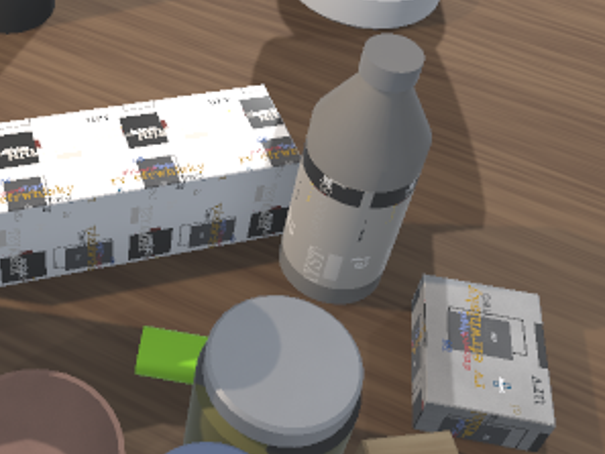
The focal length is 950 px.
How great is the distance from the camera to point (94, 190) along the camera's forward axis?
20.51 inches

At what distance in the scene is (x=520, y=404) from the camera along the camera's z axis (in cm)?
52.9

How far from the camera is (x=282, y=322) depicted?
0.437m

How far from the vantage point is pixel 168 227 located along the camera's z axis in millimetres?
563

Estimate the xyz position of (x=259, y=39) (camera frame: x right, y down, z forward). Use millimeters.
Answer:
(-33, -146, 734)

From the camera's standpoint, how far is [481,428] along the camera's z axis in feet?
1.752

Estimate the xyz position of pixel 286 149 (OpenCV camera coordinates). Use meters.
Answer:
(-0.010, -0.046, 0.567)

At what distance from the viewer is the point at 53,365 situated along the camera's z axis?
20.63 inches

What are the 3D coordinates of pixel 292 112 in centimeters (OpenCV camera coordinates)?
(-0.7, -8.2, 68.7)

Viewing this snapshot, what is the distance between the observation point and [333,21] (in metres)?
0.764

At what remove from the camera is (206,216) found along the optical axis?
57.0 centimetres

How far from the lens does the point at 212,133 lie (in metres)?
0.565
